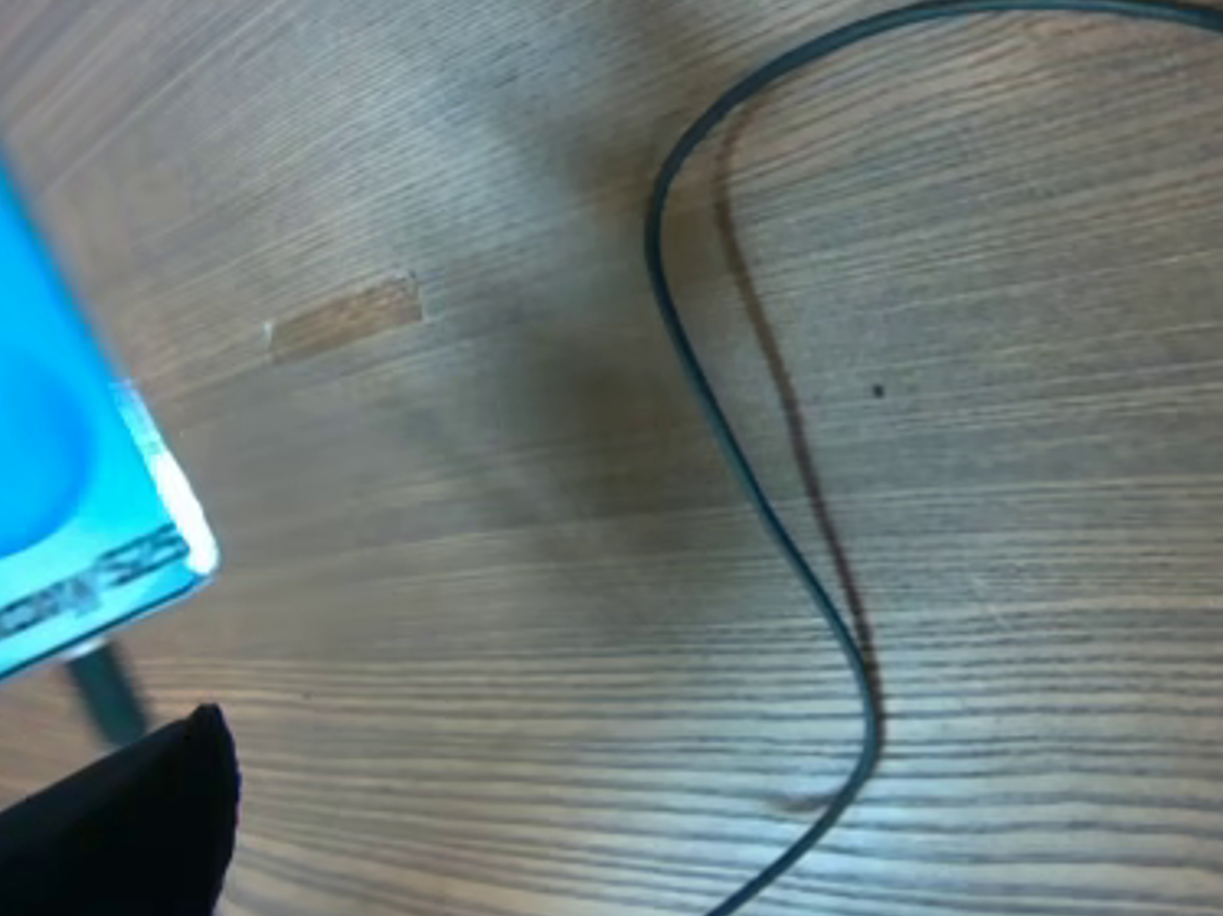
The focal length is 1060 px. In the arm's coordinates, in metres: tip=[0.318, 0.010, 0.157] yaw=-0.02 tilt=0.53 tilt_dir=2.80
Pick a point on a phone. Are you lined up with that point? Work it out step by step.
Phone: at (8, 531)
Going straight down, the gripper lands at: (1125, 368)
Error right in the image: about -0.212 m
Error up in the image: about -0.035 m
Image right, in the arm's axes = (cos(yaw), sin(yaw)) = (cos(-0.02), sin(-0.02)) = (1.000, -0.020)
Image up, in the arm's axes = (-sin(yaw), cos(yaw)) = (0.020, 1.000)
Move = error right * image right + error up * image up = -0.212 * (1.000, -0.020) + (-0.035) * (0.020, 1.000) = (-0.213, -0.031) m
New position = tip + move = (0.318, 0.010) + (-0.213, -0.031) = (0.105, -0.021) m
Length of the move = sqrt((-0.213)^2 + (-0.031)^2) = 0.215 m
Lined up (within 0.02 m)? 0.215 >= 0.02, so no
